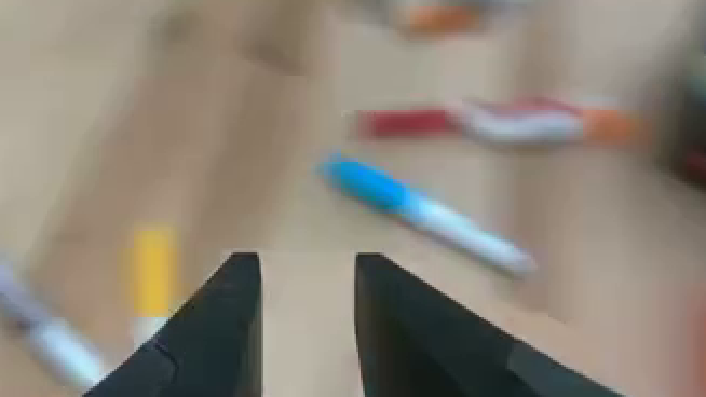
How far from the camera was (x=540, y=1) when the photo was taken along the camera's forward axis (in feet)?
1.381

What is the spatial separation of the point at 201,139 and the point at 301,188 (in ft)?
0.158

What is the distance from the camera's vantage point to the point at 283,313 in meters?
0.266

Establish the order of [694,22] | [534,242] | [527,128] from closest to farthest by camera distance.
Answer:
[534,242], [527,128], [694,22]

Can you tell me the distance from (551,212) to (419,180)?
6.2 centimetres

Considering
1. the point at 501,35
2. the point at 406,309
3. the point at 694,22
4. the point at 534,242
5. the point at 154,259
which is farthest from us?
the point at 694,22

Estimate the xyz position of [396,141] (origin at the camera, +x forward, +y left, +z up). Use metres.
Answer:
(0.330, -0.018, 0.027)

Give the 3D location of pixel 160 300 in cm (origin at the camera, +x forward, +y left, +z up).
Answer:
(25.1, 7.0, -3.8)

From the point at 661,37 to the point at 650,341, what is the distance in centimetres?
20.3

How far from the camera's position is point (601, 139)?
368 millimetres

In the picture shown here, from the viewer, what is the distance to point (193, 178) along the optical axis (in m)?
0.286

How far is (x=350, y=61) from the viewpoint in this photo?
350 millimetres

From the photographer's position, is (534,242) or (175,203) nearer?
(175,203)

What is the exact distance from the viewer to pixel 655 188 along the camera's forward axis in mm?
362

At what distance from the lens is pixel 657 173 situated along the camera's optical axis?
368 mm

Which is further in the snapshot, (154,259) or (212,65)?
(212,65)

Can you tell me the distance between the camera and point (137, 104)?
0.297 m

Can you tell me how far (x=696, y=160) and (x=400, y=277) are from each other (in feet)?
0.982

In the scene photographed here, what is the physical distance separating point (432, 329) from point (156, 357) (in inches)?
1.20

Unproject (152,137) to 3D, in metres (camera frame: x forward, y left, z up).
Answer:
(0.290, 0.086, 0.026)

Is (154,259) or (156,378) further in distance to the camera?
(154,259)

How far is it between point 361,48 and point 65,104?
5.90 inches

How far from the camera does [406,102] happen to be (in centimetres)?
34.5
